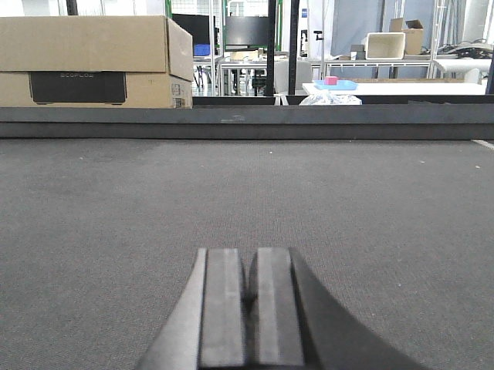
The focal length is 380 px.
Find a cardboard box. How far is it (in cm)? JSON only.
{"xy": [131, 62], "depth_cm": 91.1}
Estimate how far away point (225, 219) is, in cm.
51.4
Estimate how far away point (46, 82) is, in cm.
93.8
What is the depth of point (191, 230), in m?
0.484
